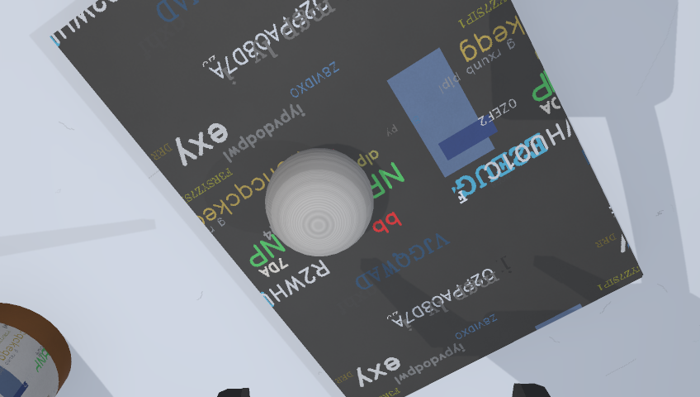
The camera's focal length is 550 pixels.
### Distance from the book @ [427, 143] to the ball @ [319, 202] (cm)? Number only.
6.2

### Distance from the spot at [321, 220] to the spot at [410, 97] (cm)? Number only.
6.6

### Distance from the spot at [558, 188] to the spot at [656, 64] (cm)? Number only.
6.7

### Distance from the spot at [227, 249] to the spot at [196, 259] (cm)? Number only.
2.8

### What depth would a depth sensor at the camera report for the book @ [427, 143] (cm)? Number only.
23.4

